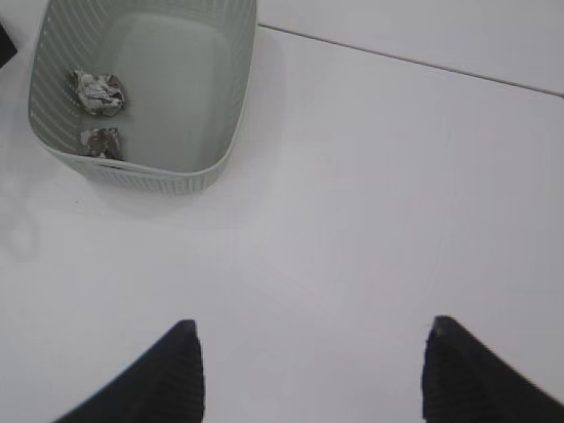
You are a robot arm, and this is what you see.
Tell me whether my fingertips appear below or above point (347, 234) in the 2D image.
In the 2D image, the fingertips are below point (347, 234).

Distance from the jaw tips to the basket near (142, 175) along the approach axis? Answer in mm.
Estimated 263 mm.

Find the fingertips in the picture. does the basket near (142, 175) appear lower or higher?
In the picture, the basket near (142, 175) appears higher than the fingertips.

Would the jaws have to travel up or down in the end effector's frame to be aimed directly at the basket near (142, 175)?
You'd move down.

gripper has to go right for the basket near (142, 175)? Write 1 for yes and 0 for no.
0

